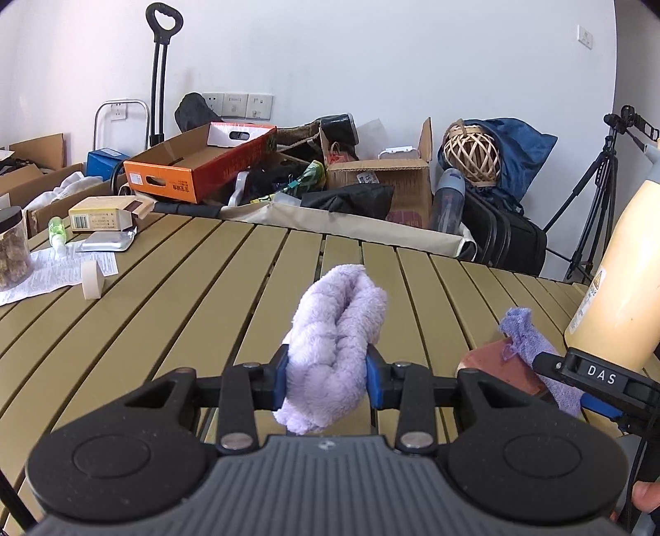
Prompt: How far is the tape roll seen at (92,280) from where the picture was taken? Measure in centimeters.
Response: About 27 centimeters.

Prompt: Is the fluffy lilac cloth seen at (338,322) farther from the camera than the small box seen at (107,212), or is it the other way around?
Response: The small box.

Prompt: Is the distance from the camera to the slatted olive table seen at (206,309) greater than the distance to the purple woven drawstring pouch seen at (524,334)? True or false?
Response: True.

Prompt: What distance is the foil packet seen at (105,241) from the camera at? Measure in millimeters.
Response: About 375 millimeters.

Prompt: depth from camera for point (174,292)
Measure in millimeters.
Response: About 319 millimeters.

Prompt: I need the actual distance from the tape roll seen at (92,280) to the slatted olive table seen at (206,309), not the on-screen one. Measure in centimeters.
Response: About 14 centimeters.

